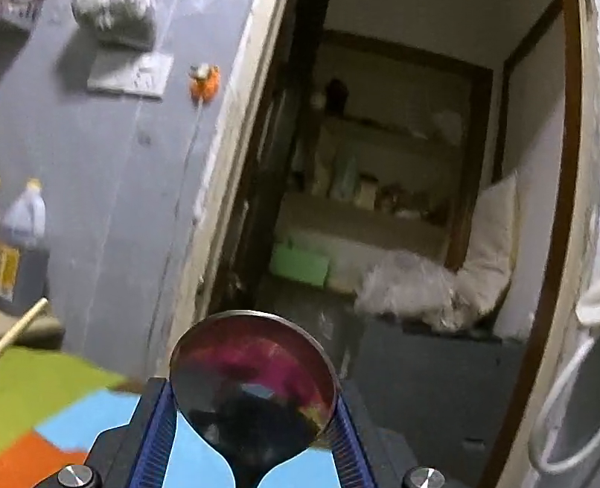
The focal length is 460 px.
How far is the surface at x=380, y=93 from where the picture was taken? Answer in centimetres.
~212.8 centimetres

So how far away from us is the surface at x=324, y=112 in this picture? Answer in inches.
~81.4 inches

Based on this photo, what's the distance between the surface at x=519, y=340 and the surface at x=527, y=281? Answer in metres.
~0.244 metres

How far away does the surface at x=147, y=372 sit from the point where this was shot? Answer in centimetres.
~78.5 centimetres

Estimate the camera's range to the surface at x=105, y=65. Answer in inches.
~31.9 inches

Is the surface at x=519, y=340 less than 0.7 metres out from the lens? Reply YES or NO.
NO

